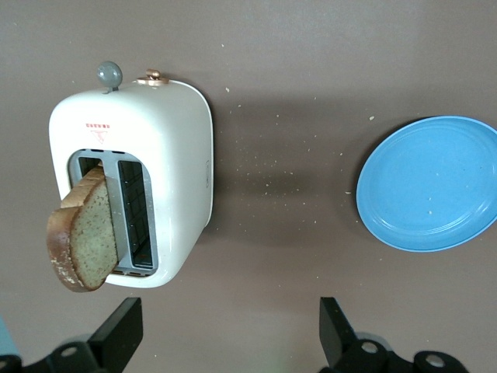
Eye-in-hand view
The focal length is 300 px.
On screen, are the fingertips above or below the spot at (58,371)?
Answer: above
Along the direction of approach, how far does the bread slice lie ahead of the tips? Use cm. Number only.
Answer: 10.3
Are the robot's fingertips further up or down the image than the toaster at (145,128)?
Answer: down
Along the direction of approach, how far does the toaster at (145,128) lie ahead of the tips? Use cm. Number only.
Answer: 11.9
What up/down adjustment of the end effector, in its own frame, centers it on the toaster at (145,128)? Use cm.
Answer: up by 10.8
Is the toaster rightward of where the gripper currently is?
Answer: no
